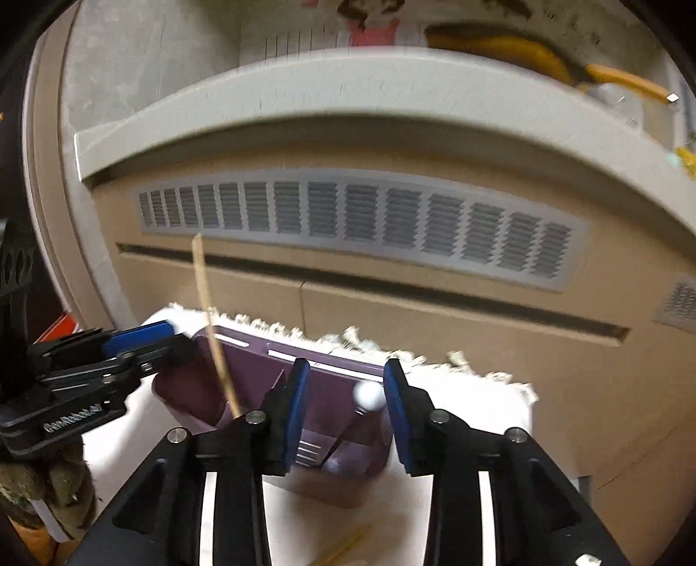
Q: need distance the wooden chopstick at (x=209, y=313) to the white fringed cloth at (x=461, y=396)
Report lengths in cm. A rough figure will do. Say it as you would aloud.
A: twenty-nine centimetres
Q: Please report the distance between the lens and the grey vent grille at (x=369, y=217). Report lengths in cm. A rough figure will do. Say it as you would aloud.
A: twenty-four centimetres
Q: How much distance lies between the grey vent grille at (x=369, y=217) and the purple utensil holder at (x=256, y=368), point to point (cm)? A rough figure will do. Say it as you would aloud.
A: seventeen centimetres
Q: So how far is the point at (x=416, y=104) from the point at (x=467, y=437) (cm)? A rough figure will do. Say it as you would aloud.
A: twenty centimetres
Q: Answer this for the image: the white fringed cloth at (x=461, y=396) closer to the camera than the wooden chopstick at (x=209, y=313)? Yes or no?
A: no
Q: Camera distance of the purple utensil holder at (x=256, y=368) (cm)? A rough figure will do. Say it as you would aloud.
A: twenty-two centimetres
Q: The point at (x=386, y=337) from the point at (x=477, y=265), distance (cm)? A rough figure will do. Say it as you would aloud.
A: fourteen centimetres
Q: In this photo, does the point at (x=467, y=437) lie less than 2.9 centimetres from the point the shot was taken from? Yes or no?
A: no
